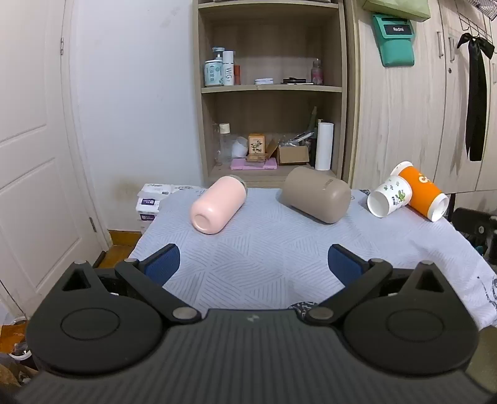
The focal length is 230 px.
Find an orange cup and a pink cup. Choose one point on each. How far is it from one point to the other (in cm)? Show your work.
Orange cup: pixel (428, 199), depth ≈ 34.8 cm
Pink cup: pixel (220, 202), depth ≈ 35.3 cm
Difference across the image ≈ 38.7 cm
Depth difference = 35.3 - 34.8 = 0.5 cm
Total distance = √(difference across the image² + depth difference²) = √(38.7² + 0.5²) = 38.7 cm
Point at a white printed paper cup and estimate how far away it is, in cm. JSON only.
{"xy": [394, 194], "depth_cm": 36.2}
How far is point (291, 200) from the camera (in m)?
0.402
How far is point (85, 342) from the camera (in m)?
0.039
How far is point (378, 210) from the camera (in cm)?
38.3
